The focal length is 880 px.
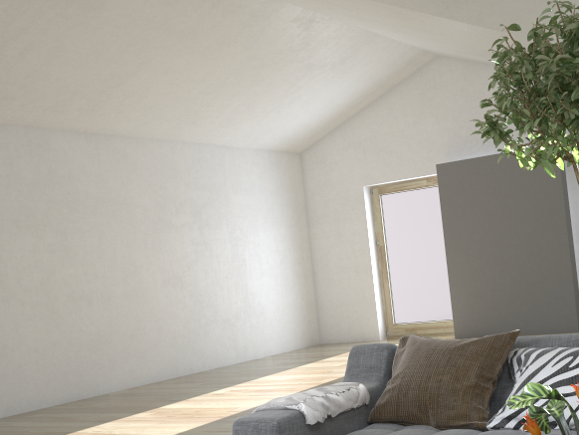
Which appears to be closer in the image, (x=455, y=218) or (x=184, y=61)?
(x=184, y=61)

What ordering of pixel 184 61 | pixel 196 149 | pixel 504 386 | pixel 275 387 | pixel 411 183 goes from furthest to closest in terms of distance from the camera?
pixel 411 183
pixel 196 149
pixel 184 61
pixel 275 387
pixel 504 386

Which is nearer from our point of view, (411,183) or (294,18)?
(294,18)

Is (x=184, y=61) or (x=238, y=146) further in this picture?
(x=238, y=146)

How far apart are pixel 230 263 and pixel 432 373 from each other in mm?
8123

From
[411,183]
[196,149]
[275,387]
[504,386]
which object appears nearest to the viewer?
[504,386]

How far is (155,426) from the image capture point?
6.65m

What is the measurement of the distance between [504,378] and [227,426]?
3382 millimetres

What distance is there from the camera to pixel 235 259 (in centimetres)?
1133

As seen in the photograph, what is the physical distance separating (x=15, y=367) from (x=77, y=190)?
196 cm

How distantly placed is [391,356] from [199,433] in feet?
9.33

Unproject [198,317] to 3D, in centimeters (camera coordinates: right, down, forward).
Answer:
(-109, 120, 1063)

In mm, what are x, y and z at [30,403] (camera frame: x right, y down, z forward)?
(-2473, 1785, 8542)

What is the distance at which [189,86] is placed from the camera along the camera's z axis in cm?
956

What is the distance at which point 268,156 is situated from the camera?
12.2 m

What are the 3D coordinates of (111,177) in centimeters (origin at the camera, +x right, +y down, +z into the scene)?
(-193, -43, 979)

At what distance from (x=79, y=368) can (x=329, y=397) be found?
6.36 m

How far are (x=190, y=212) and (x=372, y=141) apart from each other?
2.90 m

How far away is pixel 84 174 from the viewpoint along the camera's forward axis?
947cm

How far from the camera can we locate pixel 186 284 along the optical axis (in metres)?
10.5

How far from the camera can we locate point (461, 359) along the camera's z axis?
3194mm

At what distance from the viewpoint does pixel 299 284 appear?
1243 cm

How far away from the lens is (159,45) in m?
8.56
